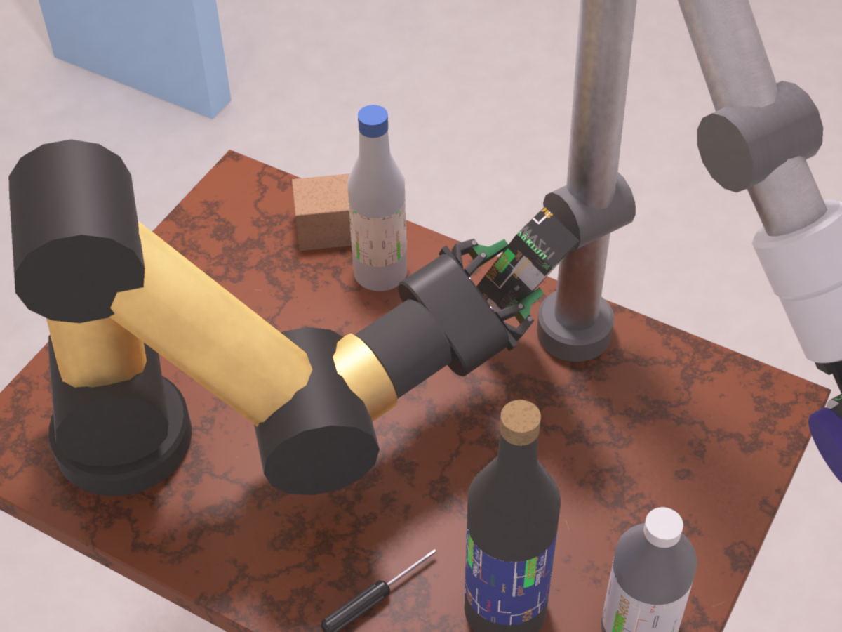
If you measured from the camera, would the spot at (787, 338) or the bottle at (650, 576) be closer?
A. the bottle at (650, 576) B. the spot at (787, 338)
A
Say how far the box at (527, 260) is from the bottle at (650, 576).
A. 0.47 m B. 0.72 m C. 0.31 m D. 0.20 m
C
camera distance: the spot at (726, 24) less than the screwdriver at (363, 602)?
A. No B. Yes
B
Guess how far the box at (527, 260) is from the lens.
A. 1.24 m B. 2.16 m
A
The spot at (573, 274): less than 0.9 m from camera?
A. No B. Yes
A
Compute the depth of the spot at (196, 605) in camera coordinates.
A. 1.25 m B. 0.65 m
A
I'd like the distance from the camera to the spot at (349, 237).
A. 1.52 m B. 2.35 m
A
